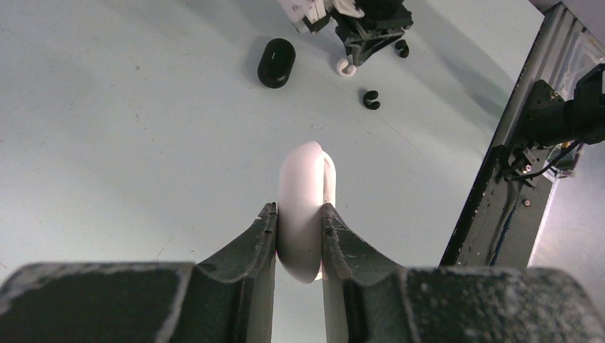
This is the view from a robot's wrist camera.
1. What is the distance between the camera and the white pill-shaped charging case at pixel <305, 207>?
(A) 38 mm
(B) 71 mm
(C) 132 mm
(C) 132 mm
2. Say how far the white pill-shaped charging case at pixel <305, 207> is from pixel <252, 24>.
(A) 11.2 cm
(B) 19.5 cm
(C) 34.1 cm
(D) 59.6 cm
(C) 34.1 cm
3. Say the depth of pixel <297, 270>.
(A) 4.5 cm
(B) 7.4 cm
(B) 7.4 cm
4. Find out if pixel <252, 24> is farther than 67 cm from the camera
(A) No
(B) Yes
(A) No
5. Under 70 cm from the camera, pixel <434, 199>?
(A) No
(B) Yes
(B) Yes
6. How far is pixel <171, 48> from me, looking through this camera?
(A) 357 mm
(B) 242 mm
(A) 357 mm
